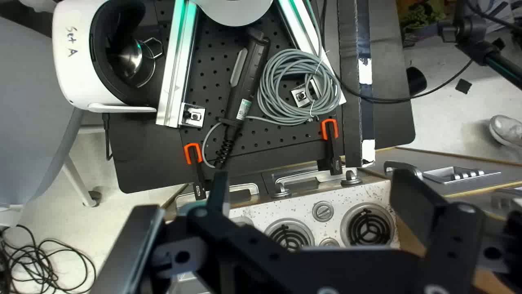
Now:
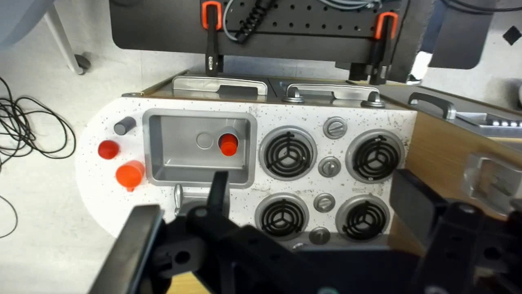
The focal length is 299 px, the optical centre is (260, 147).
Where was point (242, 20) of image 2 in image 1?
[217, 151]
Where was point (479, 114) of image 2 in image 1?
[446, 168]
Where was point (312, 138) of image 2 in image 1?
[306, 225]
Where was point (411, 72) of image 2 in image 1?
[362, 157]
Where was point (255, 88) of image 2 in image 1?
[248, 190]
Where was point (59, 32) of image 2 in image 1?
[75, 177]
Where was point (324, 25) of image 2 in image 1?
[282, 139]
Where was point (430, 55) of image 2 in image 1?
[373, 141]
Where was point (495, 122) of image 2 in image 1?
[456, 176]
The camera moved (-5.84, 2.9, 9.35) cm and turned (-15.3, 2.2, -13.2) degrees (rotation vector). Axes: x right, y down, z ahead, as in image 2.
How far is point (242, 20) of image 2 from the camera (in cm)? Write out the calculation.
Same point in image 1: (217, 151)
Lens distortion: small
Corrected for the turn = (217, 151) rotated by (15.3, -2.2, 13.2) degrees = (213, 58)
Parallax in y = 58 - 20 = 38 px
Pixels from centre = 58 - 147 = -89 px
Depth = (focal length * move down - pixels from centre * move ahead) / parallax = (299 * 2.9 - (-89) * 9.35) / 38 = (867.1 - (-832.15)) / 38 = 1699.25 / 38 = 44.7 cm
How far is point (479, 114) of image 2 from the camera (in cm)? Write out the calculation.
Same point in image 1: (446, 168)
Lens distortion: small
Corrected for the turn = (446, 168) rotated by (15.3, -2.2, 13.2) degrees = (430, 129)
Parallax in x = 430 - 479 = -49 px
Pixels from centre = 430 - 260 = 170 px
Depth = (focal length * move right - pixels from centre * move ahead) / parallax = (299 * (-5.84) - 170 * 9.35) / (-49) = (-1746.16 - 1589.5) / (-49) = -3335.66 / (-49) = 68.1 cm
